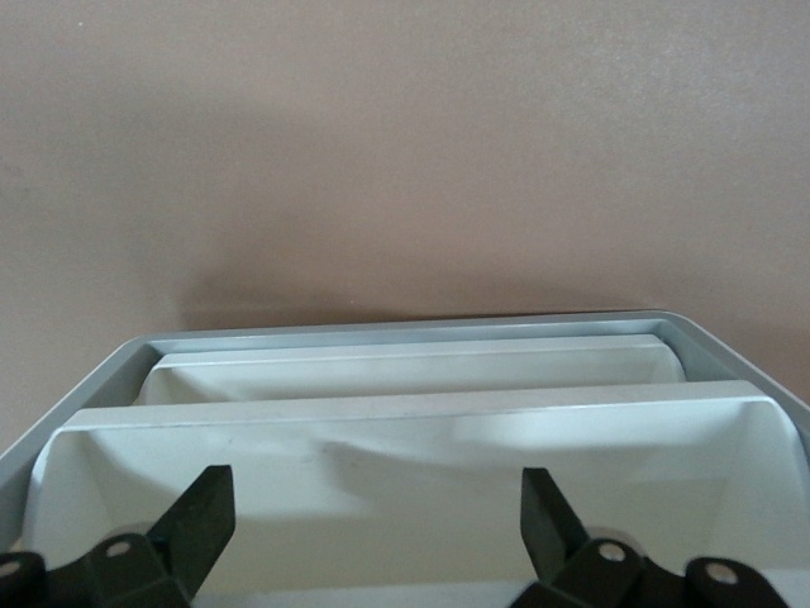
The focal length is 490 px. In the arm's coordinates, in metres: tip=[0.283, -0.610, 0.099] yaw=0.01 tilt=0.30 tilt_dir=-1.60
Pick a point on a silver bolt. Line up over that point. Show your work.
Silver bolt: at (722, 573)
Spot straight below the gripper: (380, 468)
Error right in the picture ≈ 0.072 m
Error up in the picture ≈ 0.034 m, ignoring height (the point only appears below the landing spot because of the viewpoint)
Picture right, in the arm's axes = (cos(yaw), sin(yaw)) = (cos(0.01), sin(0.01)) = (1.000, 0.010)
Picture up, in the arm's axes = (-sin(yaw), cos(yaw)) = (-0.010, 1.000)
Move = error right × picture right + error up × picture up = 0.072 × (1.000, 0.010) + 0.034 × (-0.010, 1.000) = (0.072, 0.035) m
Target = tip + move = (0.283, -0.610) + (0.072, 0.035) = (0.355, -0.575) m
Distance to move = √(0.072² + 0.035²) = 0.080 m
Lined up before moving (within 0.02 m)? 0.080 ≥ 0.02, so no
